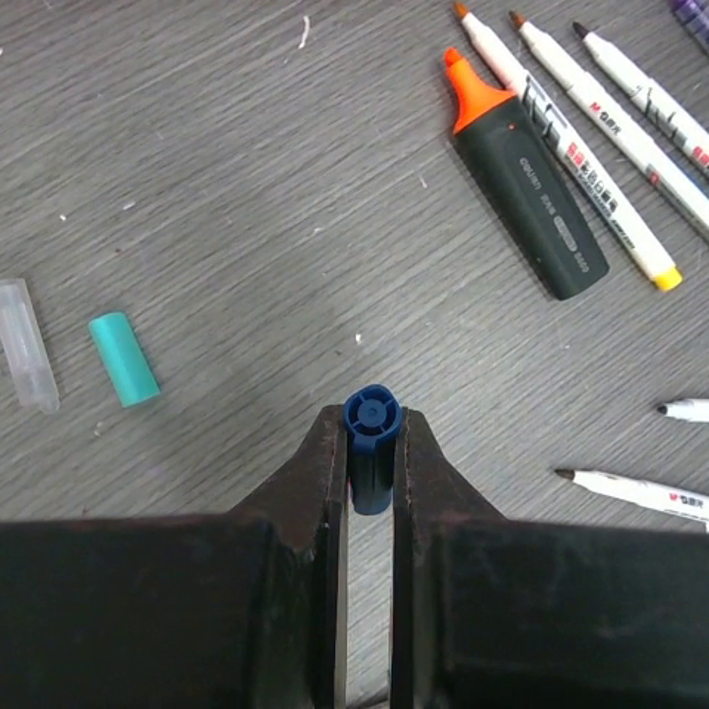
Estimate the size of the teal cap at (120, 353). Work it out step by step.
True span ≈ 3.0 cm
Edge pixels: (103, 315), (142, 401)
Apparent span = sqrt((142 - 103)^2 + (401 - 315)^2) = 94 px
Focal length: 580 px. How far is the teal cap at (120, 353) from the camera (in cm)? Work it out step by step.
Depth = focal length * true span / apparent span = 580 * 3.0 / 94 = 18.5 cm
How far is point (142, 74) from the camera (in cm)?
19.7
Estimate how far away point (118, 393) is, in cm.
18.9
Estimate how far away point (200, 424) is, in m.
0.20
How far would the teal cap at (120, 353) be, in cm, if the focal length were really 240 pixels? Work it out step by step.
Depth = focal length * true span / apparent span = 240 * 3.0 / 94 = 7.7 cm
